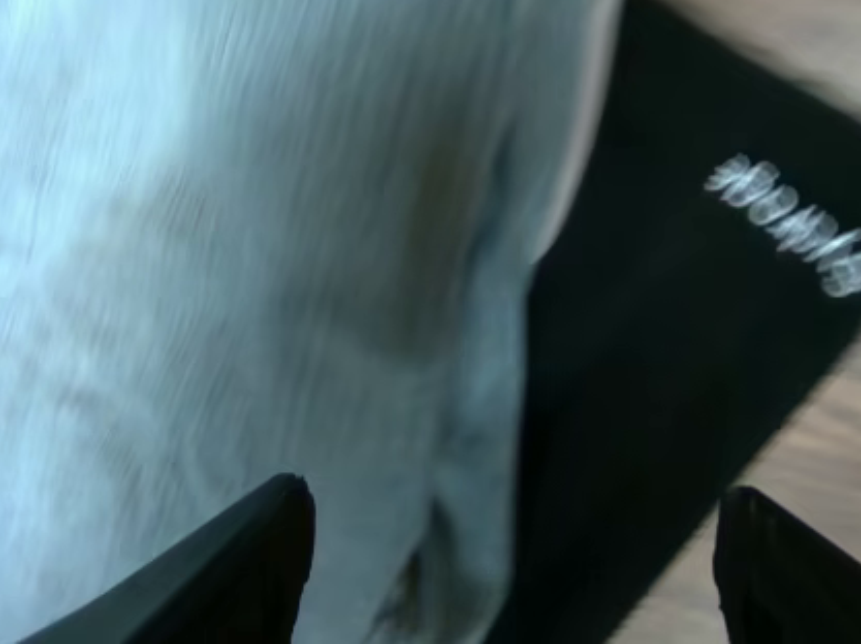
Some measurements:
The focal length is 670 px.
the denim at (215,106) alignment move from the gripper's centerline:
Left by 2.5 inches, then up by 1.7 inches.
the denim at (215,106) forward distance from tips along the gripper's axis:
2.7 inches.
